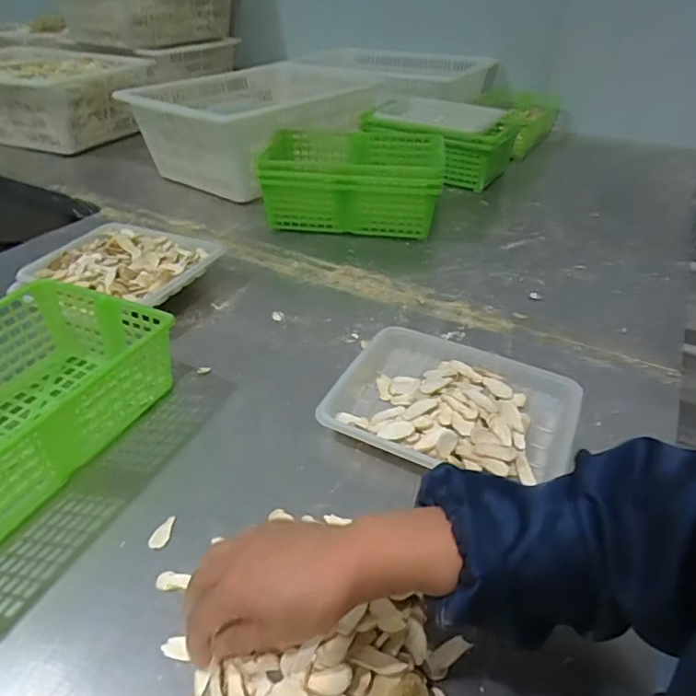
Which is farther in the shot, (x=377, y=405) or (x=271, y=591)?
(x=377, y=405)

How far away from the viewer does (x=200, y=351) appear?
71.7 centimetres

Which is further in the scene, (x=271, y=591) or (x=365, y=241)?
(x=365, y=241)

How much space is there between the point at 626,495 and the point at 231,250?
0.816 meters

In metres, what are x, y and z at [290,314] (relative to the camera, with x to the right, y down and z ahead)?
(-0.089, -0.052, 0.799)

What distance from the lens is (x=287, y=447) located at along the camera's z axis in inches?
22.72

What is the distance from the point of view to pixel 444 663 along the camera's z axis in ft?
1.298

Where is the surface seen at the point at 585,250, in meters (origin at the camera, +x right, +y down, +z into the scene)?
(0.445, -0.182, 0.963)

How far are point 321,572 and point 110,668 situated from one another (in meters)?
0.205

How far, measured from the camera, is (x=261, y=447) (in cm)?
57.4

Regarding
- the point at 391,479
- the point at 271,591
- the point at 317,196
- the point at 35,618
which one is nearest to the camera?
the point at 271,591

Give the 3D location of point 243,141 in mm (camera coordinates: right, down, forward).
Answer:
(-212, -419, 1044)

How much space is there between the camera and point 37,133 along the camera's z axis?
1470 mm

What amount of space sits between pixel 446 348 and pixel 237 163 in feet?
2.250

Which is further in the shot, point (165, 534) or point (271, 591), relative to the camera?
point (165, 534)

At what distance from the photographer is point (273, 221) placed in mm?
1039

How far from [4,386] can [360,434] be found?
0.457m

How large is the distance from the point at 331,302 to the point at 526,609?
561mm

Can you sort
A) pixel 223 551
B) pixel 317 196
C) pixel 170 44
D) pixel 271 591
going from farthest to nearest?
1. pixel 170 44
2. pixel 317 196
3. pixel 223 551
4. pixel 271 591

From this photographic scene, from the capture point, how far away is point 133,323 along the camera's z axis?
0.637 metres

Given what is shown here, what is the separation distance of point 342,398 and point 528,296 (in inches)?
15.44

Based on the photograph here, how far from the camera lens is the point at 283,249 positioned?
989 mm

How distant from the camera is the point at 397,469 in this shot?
0.547m
